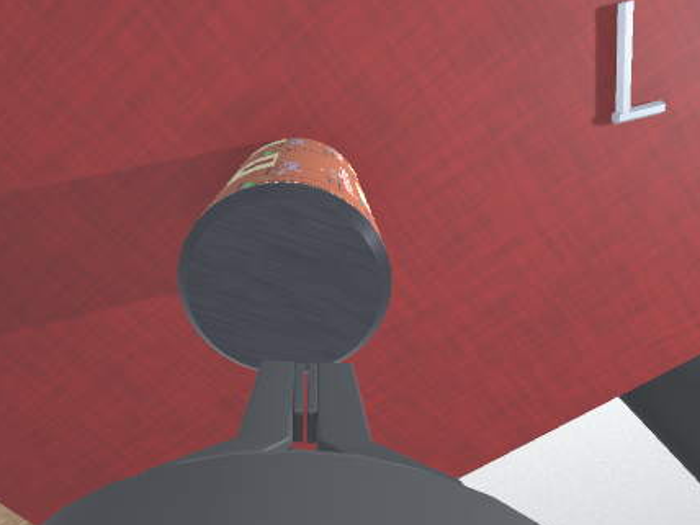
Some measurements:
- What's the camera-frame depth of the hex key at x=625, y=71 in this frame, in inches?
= 9
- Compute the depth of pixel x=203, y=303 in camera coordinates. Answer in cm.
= 14
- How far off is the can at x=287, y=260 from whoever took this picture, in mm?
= 135
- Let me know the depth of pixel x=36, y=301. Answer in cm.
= 25
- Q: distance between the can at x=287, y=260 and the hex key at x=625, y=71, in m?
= 0.20
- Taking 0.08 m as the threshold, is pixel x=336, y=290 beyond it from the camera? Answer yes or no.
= yes
